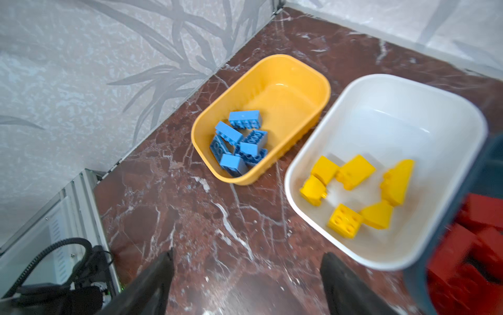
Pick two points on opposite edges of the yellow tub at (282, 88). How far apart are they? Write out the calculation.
Physical size ≈ 24.7 cm
Edges: (207, 166), (312, 68)
Size in the image = √((312 − 207)² + (166 − 68)²) = 144 px
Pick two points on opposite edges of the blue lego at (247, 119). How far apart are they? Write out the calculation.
Physical size ≈ 6.8 cm
Edges: (229, 121), (261, 119)
Size in the image = √((261 − 229)² + (121 − 119)²) = 32 px
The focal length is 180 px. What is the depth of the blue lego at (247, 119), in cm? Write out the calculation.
Depth = focal length × physical size / size in the image = 180 × 6.8 / 32 = 38.2 cm
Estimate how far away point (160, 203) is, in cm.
38.2
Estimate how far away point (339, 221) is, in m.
0.238
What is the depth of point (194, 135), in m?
0.336
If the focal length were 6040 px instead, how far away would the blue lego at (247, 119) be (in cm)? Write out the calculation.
Depth = focal length × physical size / size in the image = 6040 × 6.8 / 32 = 1283.5 cm
